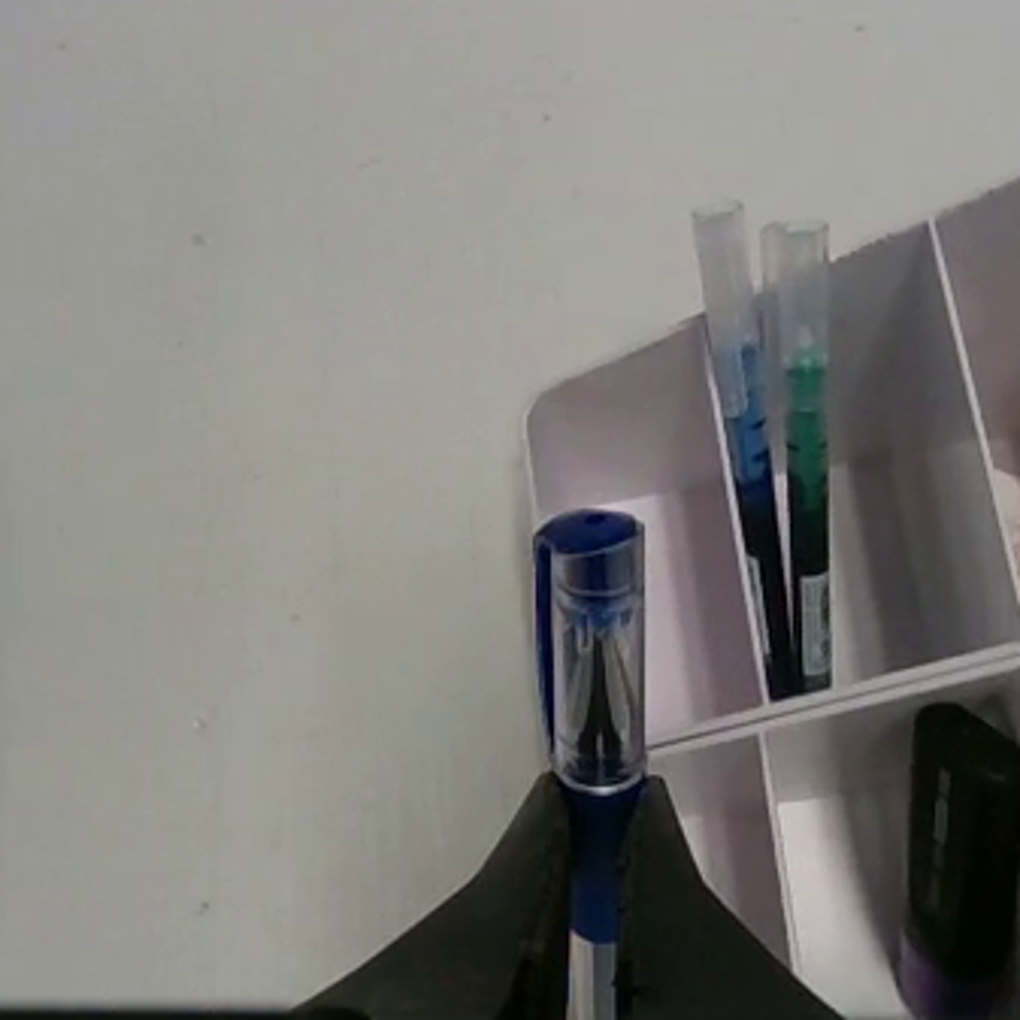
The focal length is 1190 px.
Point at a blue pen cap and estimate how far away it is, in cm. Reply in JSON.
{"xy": [588, 552], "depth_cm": 12.1}
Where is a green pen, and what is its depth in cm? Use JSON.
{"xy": [791, 246], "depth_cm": 25.0}
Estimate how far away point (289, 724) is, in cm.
35.3
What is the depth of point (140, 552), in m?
0.373
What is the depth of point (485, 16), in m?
0.412
